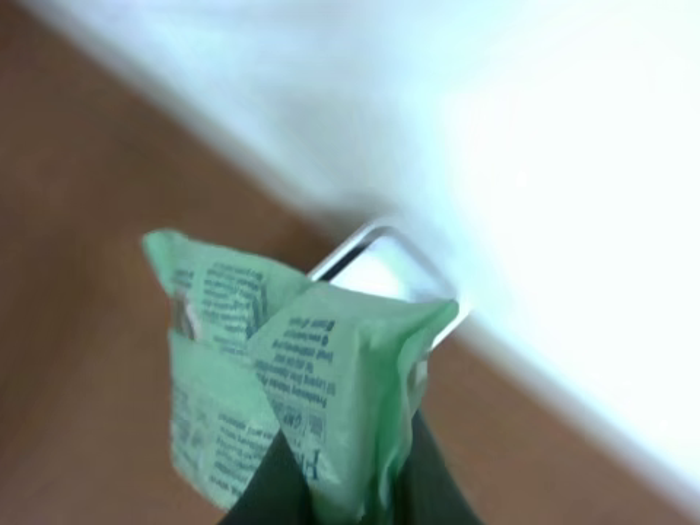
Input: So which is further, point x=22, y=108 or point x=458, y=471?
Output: point x=22, y=108
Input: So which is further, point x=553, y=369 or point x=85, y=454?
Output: point x=553, y=369
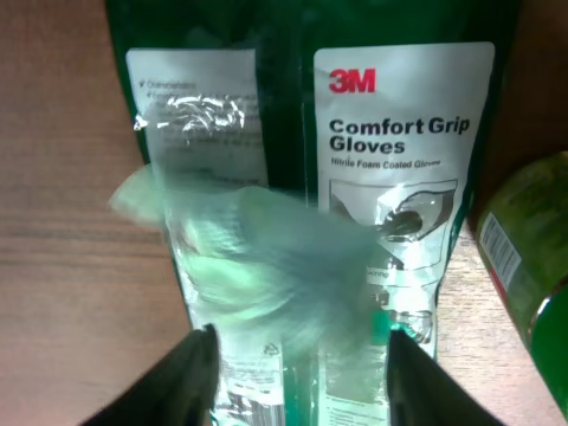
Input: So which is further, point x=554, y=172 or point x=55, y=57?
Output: point x=55, y=57
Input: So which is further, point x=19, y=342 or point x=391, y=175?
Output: point x=19, y=342
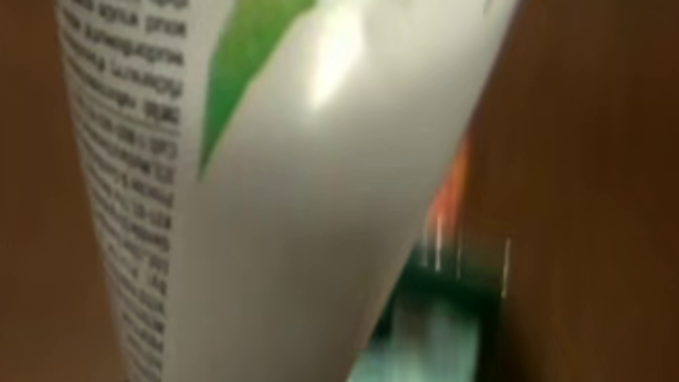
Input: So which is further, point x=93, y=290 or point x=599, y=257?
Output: point x=599, y=257
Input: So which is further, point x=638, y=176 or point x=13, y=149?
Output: point x=638, y=176
